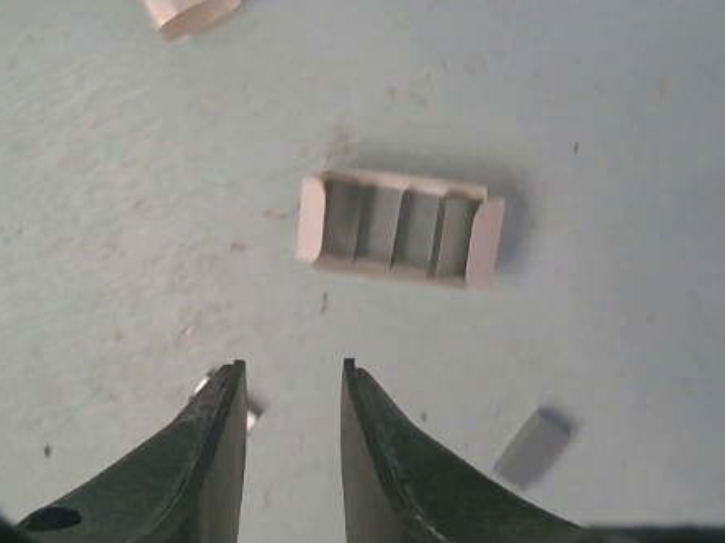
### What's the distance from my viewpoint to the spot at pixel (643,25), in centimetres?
About 22.2 centimetres

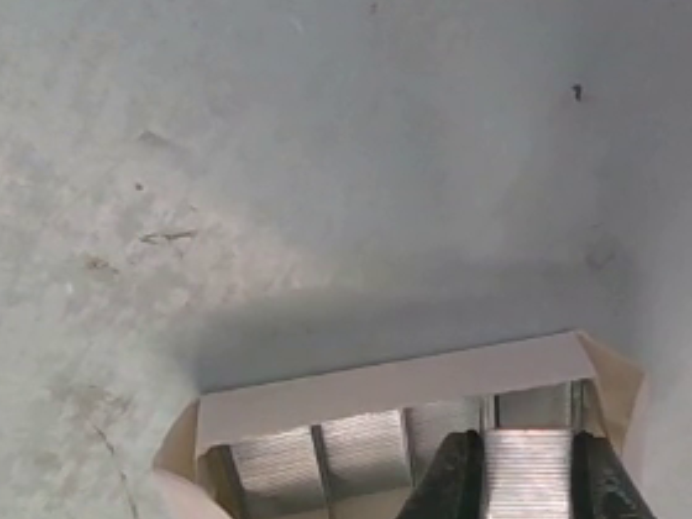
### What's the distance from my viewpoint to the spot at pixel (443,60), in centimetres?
About 12.2 centimetres

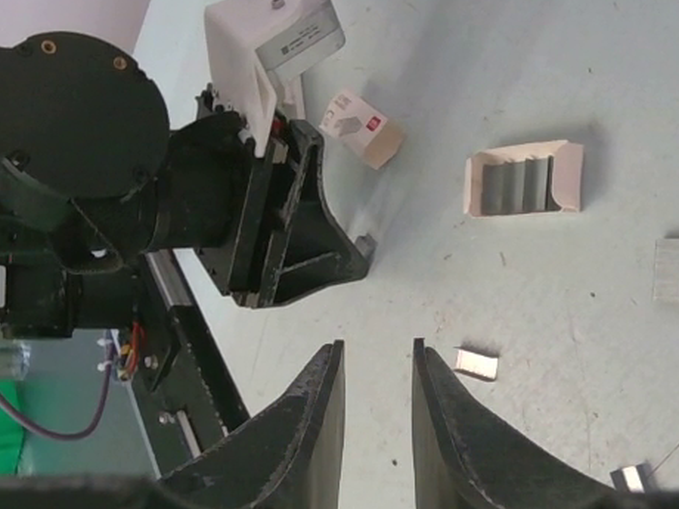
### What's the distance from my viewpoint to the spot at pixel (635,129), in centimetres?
About 27.1 centimetres

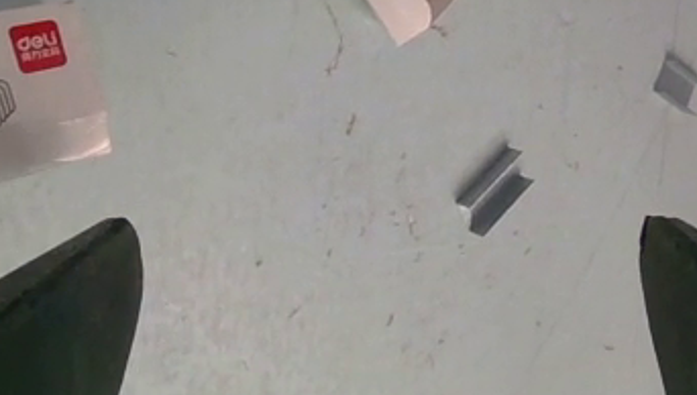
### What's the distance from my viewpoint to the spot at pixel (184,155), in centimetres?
About 20.0 centimetres

